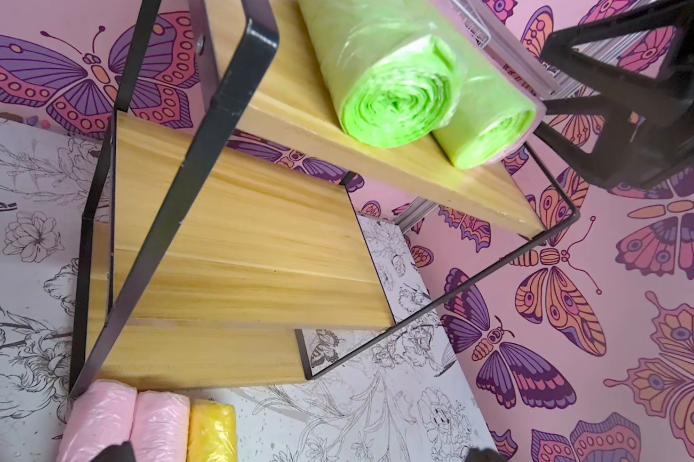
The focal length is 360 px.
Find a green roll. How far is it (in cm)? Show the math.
Position in the image: (392, 69)
Edges: (318, 58), (427, 19)
Size in the image = sqrt((427 - 318)**2 + (58 - 19)**2) = 116 px
Actual size ~ 5.0 cm
Distance = focal length * actual size / size in the image = 360 * 5.0 / 116 = 15.5 cm
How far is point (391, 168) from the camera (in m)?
0.183
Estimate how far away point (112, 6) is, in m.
0.425
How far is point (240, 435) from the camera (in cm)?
42.5
